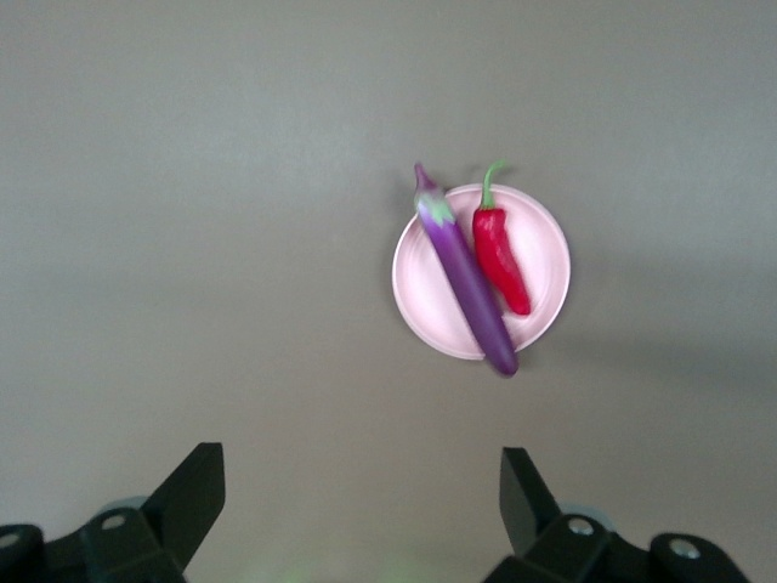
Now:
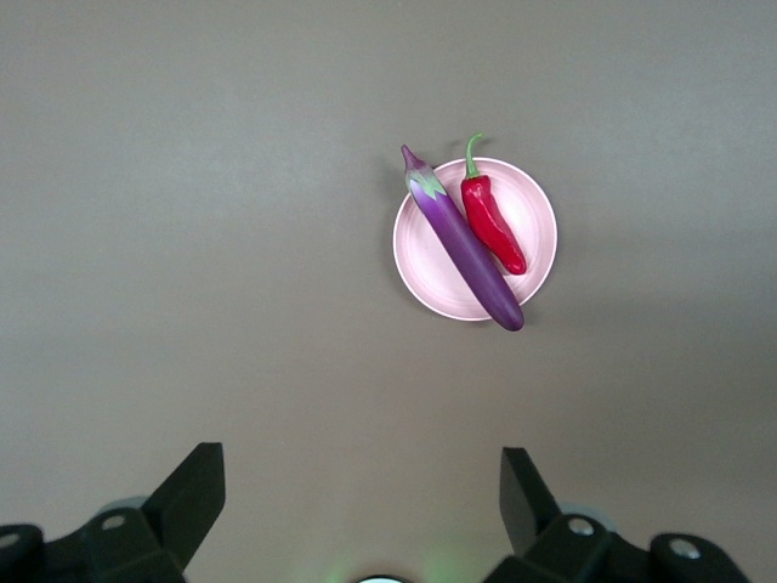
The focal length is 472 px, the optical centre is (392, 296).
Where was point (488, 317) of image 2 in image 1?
[481, 358]
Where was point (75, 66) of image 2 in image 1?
[100, 34]
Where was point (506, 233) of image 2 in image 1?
[513, 273]
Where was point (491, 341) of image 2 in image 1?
[481, 381]
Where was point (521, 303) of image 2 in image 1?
[518, 349]
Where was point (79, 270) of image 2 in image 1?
[78, 239]
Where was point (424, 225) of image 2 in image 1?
[429, 249]
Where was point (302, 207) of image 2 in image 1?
[307, 210]
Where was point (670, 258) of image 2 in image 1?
[690, 324]
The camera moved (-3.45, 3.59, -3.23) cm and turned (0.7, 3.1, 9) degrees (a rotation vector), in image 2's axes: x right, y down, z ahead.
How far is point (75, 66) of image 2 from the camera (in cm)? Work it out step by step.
Match in image 1: (100, 34)
Lens distortion: small
With the camera's turn undone = (100, 34) rotated by (-0.7, -3.1, -9) degrees = (27, 84)
Shift in x = 27 − 75 = -48 px
Pixels from centre = 27 − 392 = -365 px
Depth = (focal length × move right − pixels from centre × move ahead) ÷ shift = (472 × (-3.45) − (-365) × (-3.23)) ÷ (-48) = (-1628.4 − 1178.95) ÷ (-48) = -2807.35 ÷ (-48) = 58.5 cm
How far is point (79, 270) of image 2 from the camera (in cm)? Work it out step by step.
Match in image 1: (78, 239)
Lens distortion: small
With the camera's turn undone = (78, 239) rotated by (-0.7, -3.1, -9) degrees = (35, 296)
Shift in x = 35 − 79 = -44 px
Pixels from centre = 35 − 392 = -357 px
Depth = (focal length × move right − pixels from centre × move ahead) ÷ shift = (472 × (-3.45) − (-357) × (-3.23)) ÷ (-44) = (-1628.4 − 1153.11) ÷ (-44) = -2781.51 ÷ (-44) = 63.2 cm
